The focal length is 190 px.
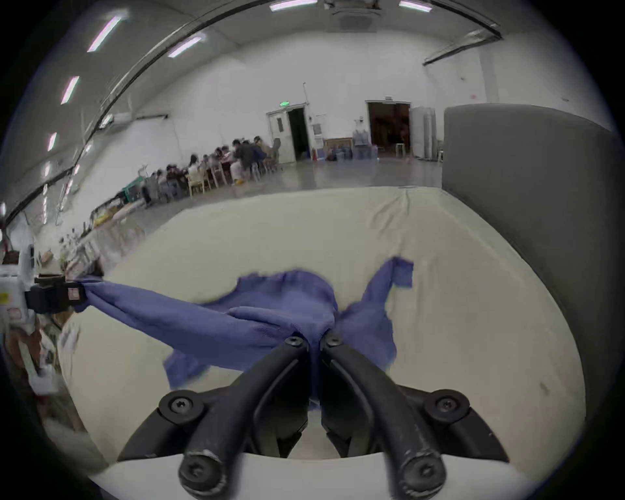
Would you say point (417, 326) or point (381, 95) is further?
point (381, 95)

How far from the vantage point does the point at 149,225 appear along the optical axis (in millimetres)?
3298

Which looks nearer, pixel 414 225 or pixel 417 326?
pixel 417 326

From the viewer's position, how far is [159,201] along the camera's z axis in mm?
5086

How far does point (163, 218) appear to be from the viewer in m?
3.416

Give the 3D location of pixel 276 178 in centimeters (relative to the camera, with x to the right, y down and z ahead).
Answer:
(-90.1, -180.0, 437.5)

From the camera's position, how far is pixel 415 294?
35.7 centimetres

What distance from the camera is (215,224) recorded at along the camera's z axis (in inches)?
34.09

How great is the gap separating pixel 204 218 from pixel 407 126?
24.655ft

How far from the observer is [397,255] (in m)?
0.476

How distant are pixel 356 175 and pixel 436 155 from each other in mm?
3524

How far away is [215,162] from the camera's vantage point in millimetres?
4469

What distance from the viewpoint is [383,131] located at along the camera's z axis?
5.652m

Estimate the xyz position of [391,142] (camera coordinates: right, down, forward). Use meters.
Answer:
(3.029, -4.099, 5.878)

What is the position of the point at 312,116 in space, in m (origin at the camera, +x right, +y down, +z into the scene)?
(-0.013, -4.658, 5.341)

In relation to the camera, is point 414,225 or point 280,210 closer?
point 414,225

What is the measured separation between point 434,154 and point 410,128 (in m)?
1.422

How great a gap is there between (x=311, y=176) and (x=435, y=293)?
408.6cm

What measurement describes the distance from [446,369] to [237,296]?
46.4cm

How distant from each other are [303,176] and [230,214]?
3495 millimetres

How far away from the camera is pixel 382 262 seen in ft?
1.520

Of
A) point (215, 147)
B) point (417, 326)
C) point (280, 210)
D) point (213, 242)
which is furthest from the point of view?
point (215, 147)

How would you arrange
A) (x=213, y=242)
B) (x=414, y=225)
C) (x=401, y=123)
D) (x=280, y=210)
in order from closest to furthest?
(x=414, y=225)
(x=213, y=242)
(x=280, y=210)
(x=401, y=123)
